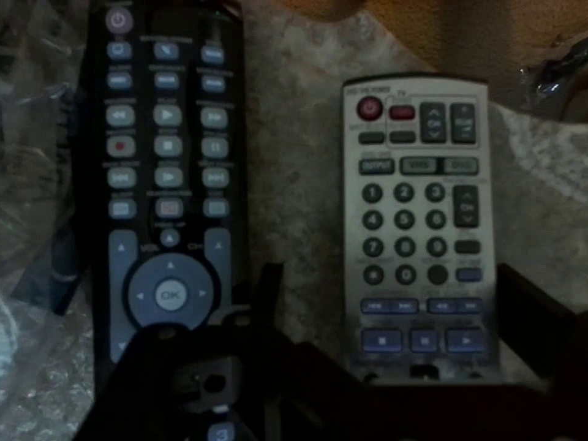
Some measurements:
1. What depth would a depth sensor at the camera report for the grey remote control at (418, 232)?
0.143 meters
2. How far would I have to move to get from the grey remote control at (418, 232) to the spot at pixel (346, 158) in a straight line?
0.033 meters
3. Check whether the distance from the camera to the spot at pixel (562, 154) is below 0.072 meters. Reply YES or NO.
NO
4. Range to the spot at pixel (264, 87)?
0.166 meters
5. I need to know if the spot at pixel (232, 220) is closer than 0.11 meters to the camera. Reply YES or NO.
NO
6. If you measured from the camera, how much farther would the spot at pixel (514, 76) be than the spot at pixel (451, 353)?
0.576 meters
